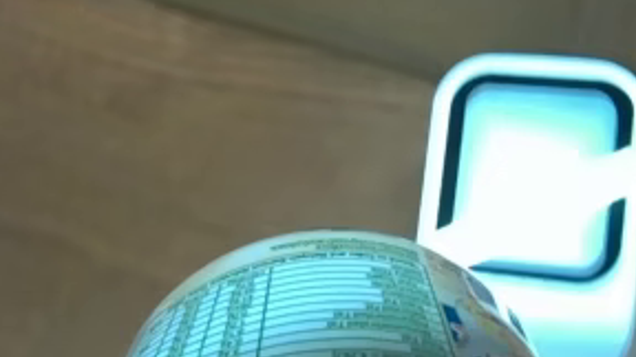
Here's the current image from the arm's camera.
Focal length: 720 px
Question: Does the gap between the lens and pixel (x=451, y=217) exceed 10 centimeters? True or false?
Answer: True

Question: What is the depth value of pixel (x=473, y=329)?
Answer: Roughly 9 centimeters

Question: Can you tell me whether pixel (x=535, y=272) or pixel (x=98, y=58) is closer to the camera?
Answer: Pixel (x=535, y=272)

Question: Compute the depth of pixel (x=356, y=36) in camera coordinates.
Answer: Roughly 44 centimeters

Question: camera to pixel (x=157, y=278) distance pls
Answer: Roughly 39 centimeters

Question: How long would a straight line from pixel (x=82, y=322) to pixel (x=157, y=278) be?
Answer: Roughly 5 centimeters

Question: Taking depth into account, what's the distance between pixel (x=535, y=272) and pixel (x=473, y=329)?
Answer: Roughly 20 centimeters

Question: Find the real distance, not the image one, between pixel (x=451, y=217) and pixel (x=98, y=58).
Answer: Roughly 29 centimeters

